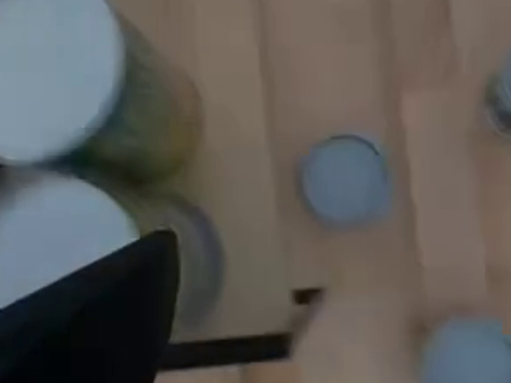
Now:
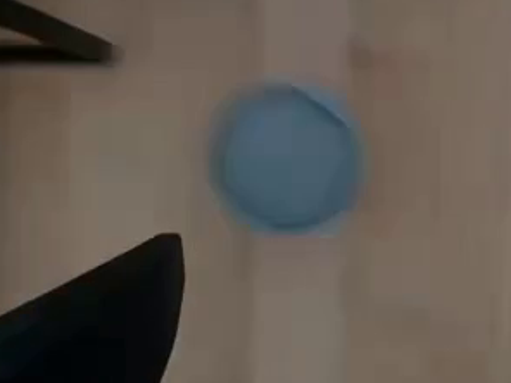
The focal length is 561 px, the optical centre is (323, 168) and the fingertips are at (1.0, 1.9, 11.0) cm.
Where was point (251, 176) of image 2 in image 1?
out of view
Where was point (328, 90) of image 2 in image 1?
[478, 309]
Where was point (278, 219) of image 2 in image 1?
out of view
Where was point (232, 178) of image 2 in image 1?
out of view
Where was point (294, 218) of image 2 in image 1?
out of view
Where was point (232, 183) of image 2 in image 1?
out of view
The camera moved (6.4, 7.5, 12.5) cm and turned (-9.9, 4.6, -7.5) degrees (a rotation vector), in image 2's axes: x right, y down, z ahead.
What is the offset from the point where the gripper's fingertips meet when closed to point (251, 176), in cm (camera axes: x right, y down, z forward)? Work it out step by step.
In image 1: out of view, so can't triangulate
Estimated depth ≈ 23.6 cm
Right of the camera = (x − centre x) × depth ÷ focal length = (251 − 323) × 23.6 ÷ 561 = -3.0 cm
Down from the camera = (y − centre y) × depth ÷ focal length = (176 − 168) × 23.6 ÷ 561 = 0.3 cm
Offset = (right, down, depth) − fingertips = (-3.0, 0.3, 23.6) − (1.0, 1.9, 11.0) = (-4.0, -1.6, 12.6) cm
Would closing now pinch that exact spot? no
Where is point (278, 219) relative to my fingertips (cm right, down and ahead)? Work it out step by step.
In image 1: out of view, so can't triangulate
Estimated depth ≈ 23.5 cm
Right of the camera = (x − centre x) × depth ÷ focal length = (278 − 323) × 23.5 ÷ 561 = -1.9 cm
Down from the camera = (y − centre y) × depth ÷ focal length = (219 − 168) × 23.5 ÷ 561 = 2.1 cm
Offset = (right, down, depth) − fingertips = (-1.9, 2.1, 23.5) − (1.0, 1.9, 11.0) = (-2.9, 0.2, 12.5) cm
Would closing now pinch that exact spot? no
